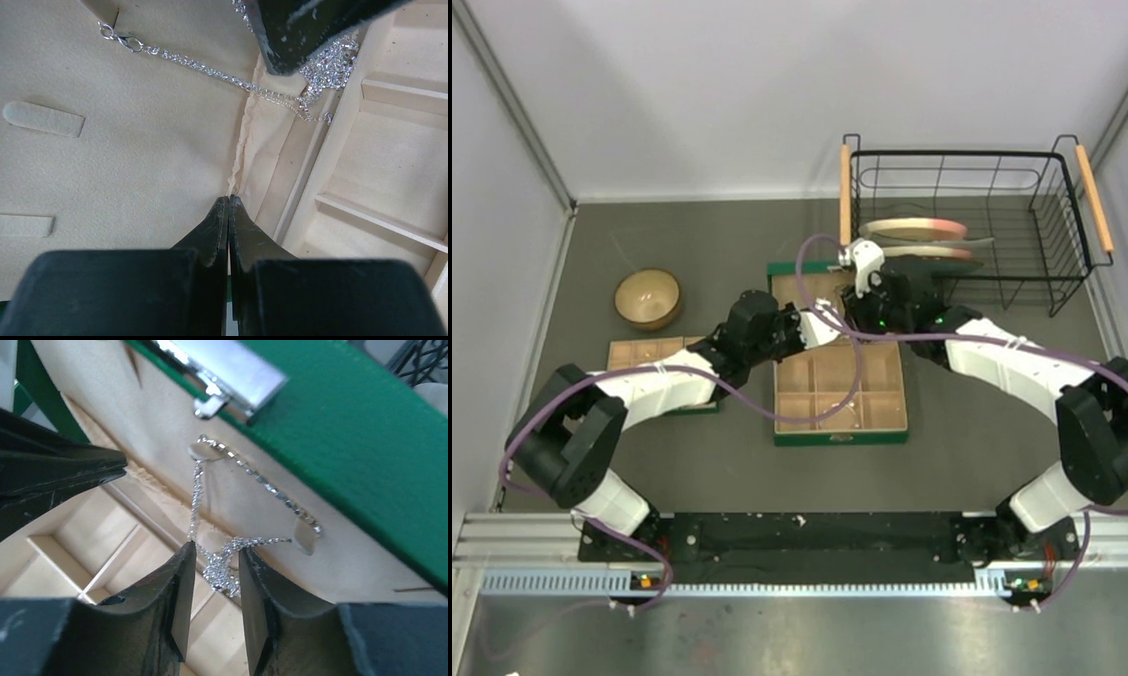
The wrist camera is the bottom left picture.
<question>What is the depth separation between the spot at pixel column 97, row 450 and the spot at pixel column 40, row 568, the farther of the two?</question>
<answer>approx. 97 mm</answer>
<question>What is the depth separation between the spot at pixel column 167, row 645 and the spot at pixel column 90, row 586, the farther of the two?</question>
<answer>approx. 172 mm</answer>
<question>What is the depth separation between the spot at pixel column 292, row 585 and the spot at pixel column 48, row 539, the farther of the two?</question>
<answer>approx. 166 mm</answer>
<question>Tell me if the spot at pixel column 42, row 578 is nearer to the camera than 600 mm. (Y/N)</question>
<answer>Y</answer>
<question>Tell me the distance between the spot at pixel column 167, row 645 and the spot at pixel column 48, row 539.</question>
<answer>approx. 240 mm</answer>
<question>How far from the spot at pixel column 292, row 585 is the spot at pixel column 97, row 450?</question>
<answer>approx. 129 mm</answer>
